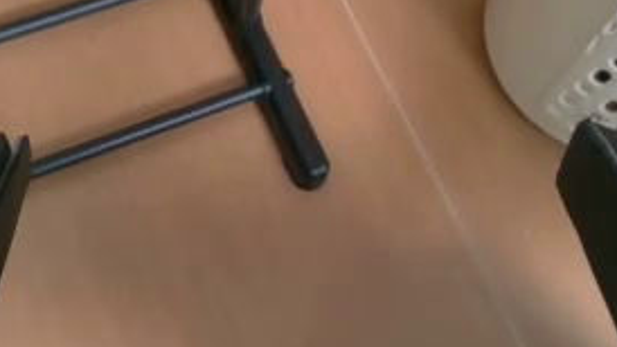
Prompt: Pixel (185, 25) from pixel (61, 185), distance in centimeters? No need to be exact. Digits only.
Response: 24

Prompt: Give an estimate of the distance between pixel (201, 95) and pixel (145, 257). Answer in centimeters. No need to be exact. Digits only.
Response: 20

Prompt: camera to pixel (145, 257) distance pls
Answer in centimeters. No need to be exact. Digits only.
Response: 78

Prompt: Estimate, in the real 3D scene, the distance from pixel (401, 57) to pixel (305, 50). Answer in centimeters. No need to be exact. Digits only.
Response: 12

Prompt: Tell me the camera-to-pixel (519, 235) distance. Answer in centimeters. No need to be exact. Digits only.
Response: 86

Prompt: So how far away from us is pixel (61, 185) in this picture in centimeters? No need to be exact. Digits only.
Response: 78

